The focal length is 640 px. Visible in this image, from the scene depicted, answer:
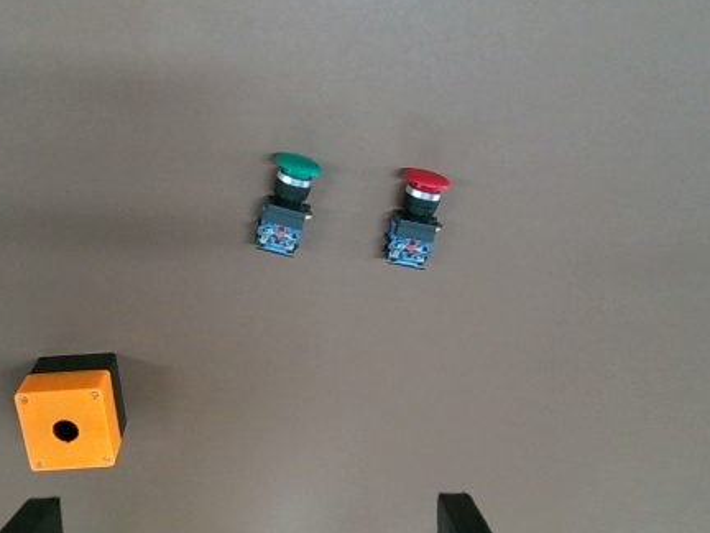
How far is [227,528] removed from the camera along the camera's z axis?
64.6cm

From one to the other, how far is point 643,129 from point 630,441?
0.320m

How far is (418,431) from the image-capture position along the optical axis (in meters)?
0.636

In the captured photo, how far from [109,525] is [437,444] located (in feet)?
1.132

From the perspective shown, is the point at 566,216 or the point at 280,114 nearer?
the point at 280,114

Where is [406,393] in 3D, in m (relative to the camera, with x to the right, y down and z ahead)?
(0.049, 0.123, 0.619)

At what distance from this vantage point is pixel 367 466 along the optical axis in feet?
2.107

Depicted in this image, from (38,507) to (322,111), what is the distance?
1.378 ft

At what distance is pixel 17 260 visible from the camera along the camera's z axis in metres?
0.518

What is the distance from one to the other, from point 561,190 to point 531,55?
11.8 centimetres

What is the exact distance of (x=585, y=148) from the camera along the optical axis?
1.836 ft

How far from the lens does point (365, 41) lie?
0.502 metres

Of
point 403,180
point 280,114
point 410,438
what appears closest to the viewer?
point 280,114

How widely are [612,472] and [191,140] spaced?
21.37 inches

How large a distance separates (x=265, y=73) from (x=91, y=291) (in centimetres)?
24.0

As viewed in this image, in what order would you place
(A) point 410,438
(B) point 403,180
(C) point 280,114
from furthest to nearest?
(A) point 410,438 > (B) point 403,180 > (C) point 280,114

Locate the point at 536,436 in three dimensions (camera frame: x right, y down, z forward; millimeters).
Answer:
(182, 172, 659)

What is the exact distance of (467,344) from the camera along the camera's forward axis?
60.9 centimetres

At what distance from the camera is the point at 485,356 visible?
617 millimetres

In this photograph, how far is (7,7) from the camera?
45.2cm

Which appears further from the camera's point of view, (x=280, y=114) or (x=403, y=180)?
(x=403, y=180)

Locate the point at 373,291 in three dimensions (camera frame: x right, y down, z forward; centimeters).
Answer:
(1.6, 2.3, 57.7)

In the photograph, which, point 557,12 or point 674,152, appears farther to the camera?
point 674,152
